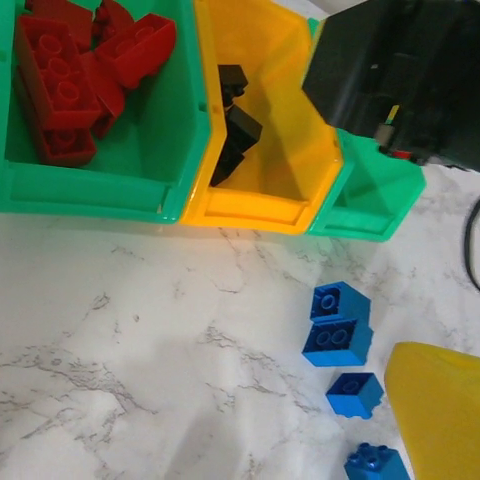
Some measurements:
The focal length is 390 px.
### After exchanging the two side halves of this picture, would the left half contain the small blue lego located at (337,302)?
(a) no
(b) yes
b

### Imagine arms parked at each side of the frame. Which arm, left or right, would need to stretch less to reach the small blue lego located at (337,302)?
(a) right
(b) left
a

